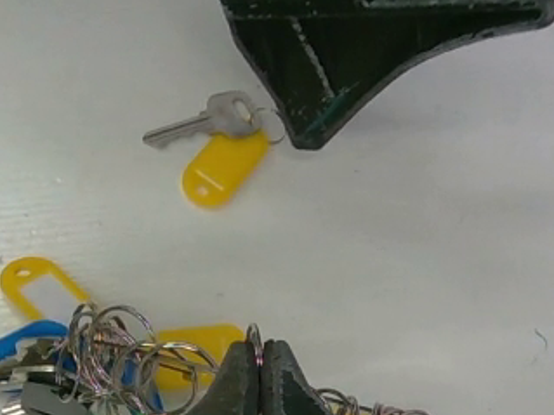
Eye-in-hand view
**Question:** In camera-relative terms, what left/right, up/down and forward/back movement carries the silver key at pixel (230, 113) to the position of the yellow tag at pixel (219, 171)? (Unit: millimeters) Use signs: + is right and up and forward. Format: JSON
**Answer:** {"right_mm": -4, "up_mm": -27, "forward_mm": -10}

**Question:** Looking at the gripper camera image, is the yellow tag wider than 10 millimetres? Format: JSON
**Answer:** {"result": true}

